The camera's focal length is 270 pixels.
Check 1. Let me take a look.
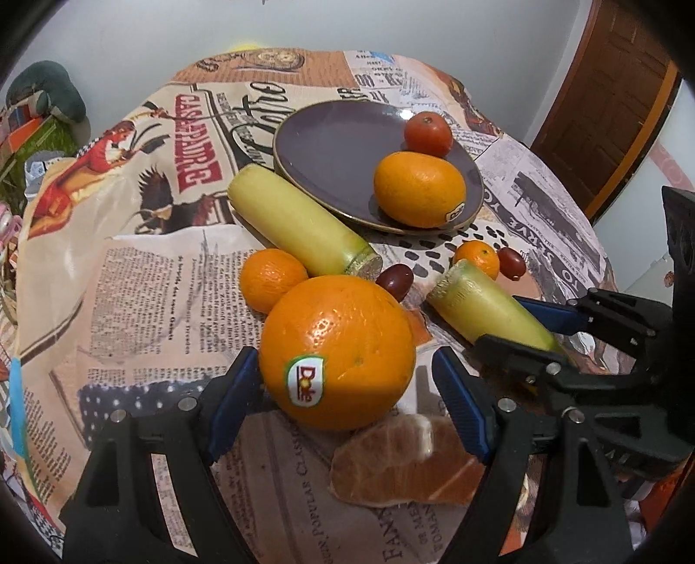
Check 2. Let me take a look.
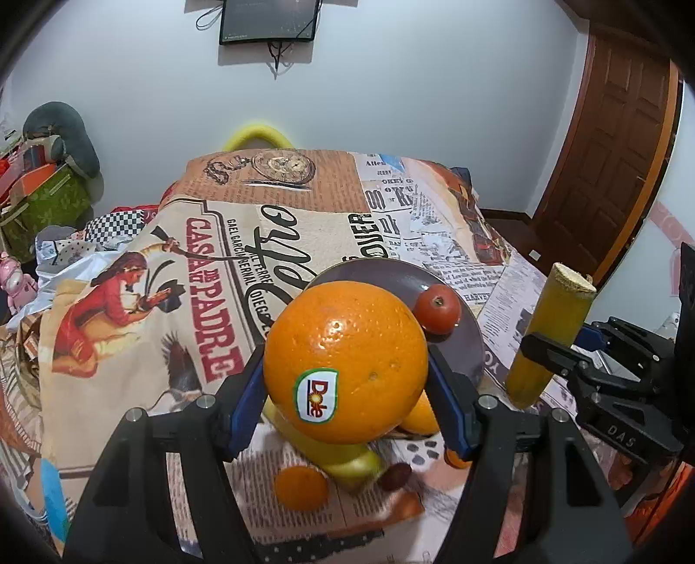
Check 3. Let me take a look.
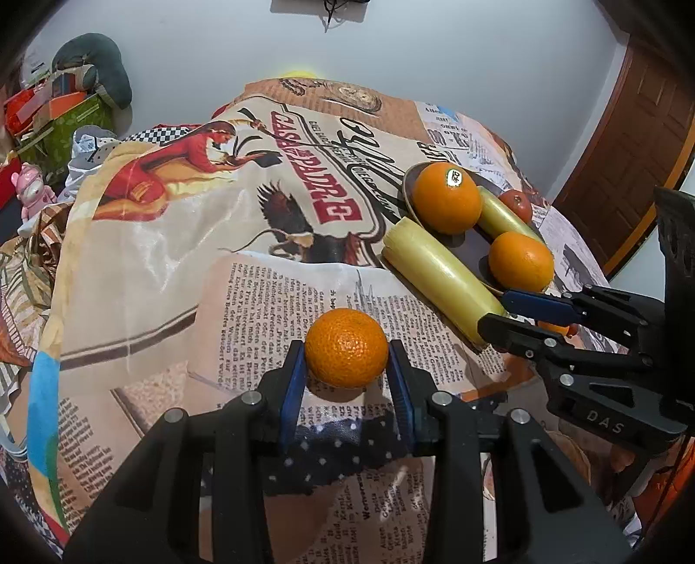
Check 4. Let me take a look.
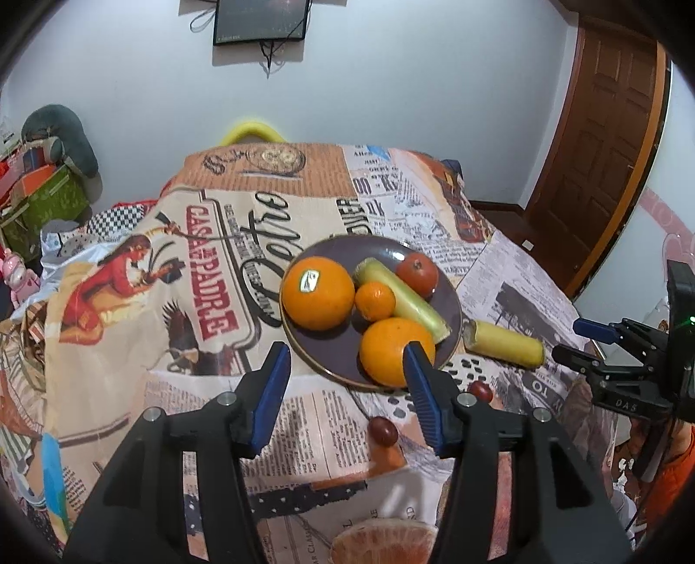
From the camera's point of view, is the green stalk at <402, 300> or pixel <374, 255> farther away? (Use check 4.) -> Pixel <374, 255>
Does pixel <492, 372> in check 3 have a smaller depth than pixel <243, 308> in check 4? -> Yes
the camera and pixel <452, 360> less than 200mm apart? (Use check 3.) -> Yes
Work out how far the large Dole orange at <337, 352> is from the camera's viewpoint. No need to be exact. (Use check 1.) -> 85mm
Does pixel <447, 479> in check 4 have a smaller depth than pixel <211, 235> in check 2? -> Yes
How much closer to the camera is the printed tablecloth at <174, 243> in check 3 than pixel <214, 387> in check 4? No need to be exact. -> 29mm
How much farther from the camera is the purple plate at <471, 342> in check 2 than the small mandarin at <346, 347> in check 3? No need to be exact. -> 152mm
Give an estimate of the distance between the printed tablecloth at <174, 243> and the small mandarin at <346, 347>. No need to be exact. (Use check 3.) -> 149mm
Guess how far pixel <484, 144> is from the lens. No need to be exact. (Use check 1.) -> 298mm
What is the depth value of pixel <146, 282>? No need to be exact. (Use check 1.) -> 132mm
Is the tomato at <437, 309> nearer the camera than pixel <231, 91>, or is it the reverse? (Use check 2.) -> The tomato at <437, 309>
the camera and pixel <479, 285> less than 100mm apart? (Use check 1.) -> No
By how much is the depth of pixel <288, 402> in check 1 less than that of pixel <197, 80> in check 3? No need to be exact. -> 729mm
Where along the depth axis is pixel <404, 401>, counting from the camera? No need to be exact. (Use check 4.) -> 211mm
